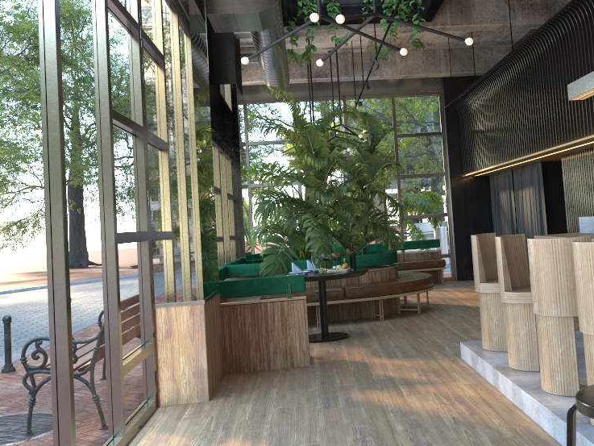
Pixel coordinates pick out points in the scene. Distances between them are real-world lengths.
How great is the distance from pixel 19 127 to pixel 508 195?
33.1 ft

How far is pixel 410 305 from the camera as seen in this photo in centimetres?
1066

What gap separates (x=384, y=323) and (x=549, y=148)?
3037 mm

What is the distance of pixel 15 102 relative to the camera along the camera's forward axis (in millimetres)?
3442

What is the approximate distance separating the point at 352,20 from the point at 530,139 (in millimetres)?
2943

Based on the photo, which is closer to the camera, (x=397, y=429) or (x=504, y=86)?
(x=397, y=429)

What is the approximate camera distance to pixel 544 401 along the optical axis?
4.24 m

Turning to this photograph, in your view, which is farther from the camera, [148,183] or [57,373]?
[148,183]

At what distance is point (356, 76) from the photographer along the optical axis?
13.2 metres

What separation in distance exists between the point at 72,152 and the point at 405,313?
254 inches

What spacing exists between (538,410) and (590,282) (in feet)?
3.50

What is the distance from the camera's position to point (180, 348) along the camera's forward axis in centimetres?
583

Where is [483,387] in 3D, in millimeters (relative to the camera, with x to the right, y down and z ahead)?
(1394, 1236, 5320)

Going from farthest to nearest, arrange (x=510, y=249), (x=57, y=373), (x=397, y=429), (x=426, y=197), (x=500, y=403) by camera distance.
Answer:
(x=426, y=197) → (x=510, y=249) → (x=500, y=403) → (x=397, y=429) → (x=57, y=373)

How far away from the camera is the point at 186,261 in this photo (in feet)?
19.1

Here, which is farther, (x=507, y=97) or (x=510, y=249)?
(x=507, y=97)

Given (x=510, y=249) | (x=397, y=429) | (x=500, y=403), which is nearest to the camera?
(x=397, y=429)

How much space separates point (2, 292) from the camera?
323 centimetres

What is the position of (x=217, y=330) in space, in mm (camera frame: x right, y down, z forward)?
(-678, 929, 6524)

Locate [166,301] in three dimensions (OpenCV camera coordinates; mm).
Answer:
(-993, 598, 5835)

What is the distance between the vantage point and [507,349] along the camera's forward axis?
5809mm

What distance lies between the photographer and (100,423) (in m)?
4.53

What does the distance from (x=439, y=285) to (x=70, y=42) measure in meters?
9.97
